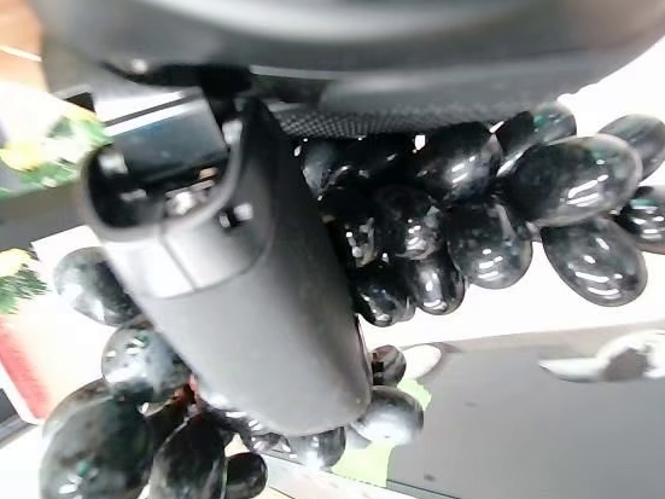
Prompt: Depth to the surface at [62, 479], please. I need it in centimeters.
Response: 8.5cm

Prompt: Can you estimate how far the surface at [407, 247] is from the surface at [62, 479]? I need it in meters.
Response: 0.097m

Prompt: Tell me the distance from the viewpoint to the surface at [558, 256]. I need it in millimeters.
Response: 94mm

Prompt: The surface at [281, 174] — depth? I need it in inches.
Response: 2.3in

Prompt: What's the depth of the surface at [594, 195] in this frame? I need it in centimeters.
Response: 8.0cm

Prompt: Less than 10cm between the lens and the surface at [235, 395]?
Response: Yep

